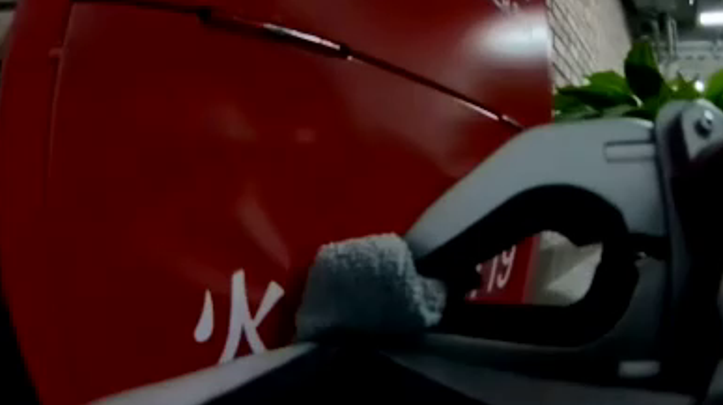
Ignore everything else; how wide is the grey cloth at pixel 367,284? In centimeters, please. 3.0 centimeters
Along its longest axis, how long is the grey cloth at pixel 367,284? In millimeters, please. 45 millimeters
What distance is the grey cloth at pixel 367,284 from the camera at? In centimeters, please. 8.4 centimeters
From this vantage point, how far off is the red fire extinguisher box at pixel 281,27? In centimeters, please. 8.4 centimeters
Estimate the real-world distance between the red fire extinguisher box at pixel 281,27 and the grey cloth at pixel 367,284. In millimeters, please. 88 millimeters
